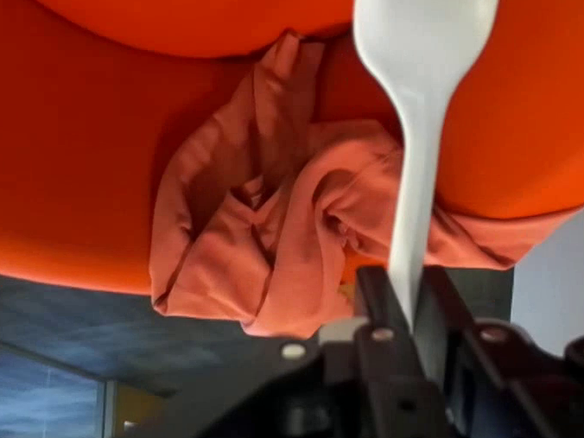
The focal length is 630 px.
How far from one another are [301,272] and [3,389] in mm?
4566

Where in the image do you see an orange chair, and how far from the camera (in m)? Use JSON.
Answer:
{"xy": [12, 133], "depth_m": 0.787}

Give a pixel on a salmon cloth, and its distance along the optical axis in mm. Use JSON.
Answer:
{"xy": [252, 271], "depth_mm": 908}

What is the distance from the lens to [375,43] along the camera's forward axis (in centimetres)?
17.3

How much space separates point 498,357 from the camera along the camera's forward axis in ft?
0.395

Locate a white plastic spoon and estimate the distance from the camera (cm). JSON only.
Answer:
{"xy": [425, 21], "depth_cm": 16.8}

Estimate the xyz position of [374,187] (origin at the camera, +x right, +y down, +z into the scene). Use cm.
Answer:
(11.4, -4.3, 88.4)

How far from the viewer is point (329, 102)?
0.962m

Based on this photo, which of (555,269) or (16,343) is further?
(16,343)

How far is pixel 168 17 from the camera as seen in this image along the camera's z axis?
91.5 centimetres

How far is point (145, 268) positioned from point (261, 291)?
6.65 inches

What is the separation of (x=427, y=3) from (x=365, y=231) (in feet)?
2.434

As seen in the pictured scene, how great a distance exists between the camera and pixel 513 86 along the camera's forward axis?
2.420 ft

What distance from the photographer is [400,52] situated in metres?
0.171

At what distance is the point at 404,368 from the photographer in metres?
0.116

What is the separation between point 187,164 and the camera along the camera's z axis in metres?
0.937

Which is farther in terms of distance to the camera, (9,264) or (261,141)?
(261,141)

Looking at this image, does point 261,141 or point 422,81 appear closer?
point 422,81

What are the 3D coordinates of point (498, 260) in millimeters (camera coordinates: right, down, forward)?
(283, 57, 870)

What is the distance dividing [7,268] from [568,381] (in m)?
0.845
